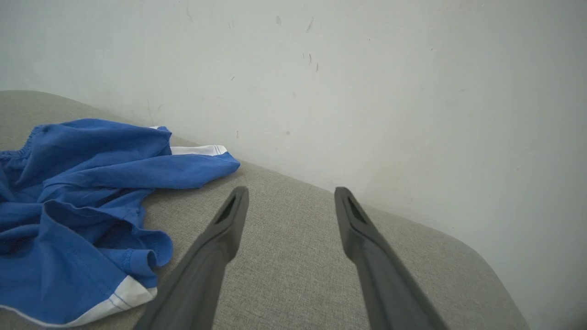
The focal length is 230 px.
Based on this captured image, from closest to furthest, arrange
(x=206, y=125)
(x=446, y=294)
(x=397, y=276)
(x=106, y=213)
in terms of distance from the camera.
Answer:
(x=397, y=276), (x=106, y=213), (x=446, y=294), (x=206, y=125)

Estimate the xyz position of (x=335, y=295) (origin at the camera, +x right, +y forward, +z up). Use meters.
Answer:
(0.043, 0.220, -0.130)

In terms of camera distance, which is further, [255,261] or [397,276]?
[255,261]

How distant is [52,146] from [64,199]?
0.07m

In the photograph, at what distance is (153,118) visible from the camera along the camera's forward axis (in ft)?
1.93

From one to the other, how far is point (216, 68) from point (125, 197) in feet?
1.13

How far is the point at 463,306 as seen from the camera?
9.86 inches

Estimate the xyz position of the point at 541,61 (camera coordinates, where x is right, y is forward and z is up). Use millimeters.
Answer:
(398, 334, 164)

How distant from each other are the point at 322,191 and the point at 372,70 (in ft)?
0.78

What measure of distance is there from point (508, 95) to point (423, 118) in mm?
135

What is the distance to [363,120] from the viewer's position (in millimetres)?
451

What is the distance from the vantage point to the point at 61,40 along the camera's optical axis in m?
0.55

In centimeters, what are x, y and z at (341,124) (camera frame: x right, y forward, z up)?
(10.2, 46.6, 8.2)

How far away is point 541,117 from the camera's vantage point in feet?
1.20

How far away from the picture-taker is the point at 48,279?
0.15 meters

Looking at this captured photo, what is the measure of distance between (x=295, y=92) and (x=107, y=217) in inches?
14.58

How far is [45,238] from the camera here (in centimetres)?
16.2

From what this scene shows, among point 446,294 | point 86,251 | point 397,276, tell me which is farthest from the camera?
point 446,294

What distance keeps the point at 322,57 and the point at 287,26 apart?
84 mm

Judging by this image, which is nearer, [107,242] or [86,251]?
[86,251]

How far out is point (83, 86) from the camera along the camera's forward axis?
0.60 m

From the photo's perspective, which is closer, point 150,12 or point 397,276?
point 397,276

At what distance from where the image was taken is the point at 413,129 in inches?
17.05
